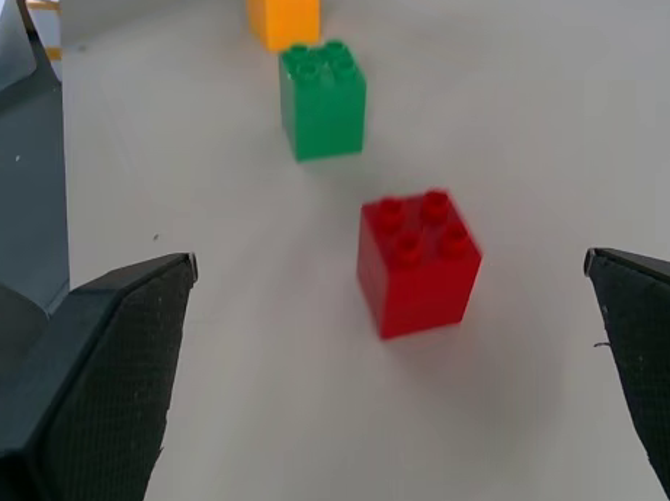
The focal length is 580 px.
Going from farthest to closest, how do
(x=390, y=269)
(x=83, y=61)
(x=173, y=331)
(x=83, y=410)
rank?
(x=83, y=61) > (x=390, y=269) > (x=173, y=331) > (x=83, y=410)

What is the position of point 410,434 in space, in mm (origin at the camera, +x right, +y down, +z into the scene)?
(24, 59, 184)

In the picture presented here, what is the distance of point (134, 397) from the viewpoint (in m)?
0.077

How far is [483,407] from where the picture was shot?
7.45 inches

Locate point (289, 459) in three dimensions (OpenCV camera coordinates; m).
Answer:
(-0.014, 0.064, 0.178)

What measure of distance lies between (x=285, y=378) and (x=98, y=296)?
127 millimetres

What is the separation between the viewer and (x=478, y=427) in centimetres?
18.4

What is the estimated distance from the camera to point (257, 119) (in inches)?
11.51

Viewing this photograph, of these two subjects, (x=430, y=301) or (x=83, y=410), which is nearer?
(x=83, y=410)

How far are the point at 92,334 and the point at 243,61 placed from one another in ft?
0.920

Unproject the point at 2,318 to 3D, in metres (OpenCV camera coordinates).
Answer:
(-0.256, 0.052, 0.456)

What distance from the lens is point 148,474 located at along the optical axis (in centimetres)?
8.1

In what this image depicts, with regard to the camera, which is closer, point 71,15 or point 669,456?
point 669,456

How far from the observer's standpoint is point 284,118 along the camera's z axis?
0.280 m

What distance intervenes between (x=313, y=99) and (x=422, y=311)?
10.5 cm

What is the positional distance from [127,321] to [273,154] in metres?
0.206

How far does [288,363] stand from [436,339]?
0.177ft

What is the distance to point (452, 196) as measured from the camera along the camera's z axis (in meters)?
0.256

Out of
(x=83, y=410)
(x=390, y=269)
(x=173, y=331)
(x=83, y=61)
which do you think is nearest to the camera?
(x=83, y=410)

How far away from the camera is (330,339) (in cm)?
20.8

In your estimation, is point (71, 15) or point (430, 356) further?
point (71, 15)

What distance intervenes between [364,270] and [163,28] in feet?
0.741

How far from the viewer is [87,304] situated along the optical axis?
7.6 centimetres
